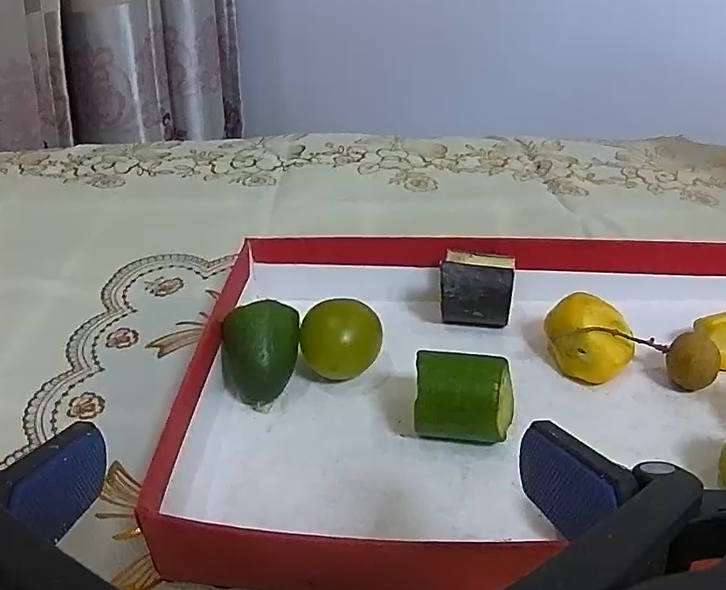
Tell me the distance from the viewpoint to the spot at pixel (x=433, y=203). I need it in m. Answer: 0.448 m
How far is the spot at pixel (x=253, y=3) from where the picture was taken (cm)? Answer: 118.1 cm
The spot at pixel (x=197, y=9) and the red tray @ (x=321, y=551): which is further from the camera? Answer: the spot at pixel (x=197, y=9)
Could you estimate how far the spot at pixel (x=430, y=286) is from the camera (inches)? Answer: 13.2 in
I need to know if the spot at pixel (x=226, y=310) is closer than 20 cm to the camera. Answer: no
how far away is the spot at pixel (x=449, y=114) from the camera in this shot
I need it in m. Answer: 1.149 m
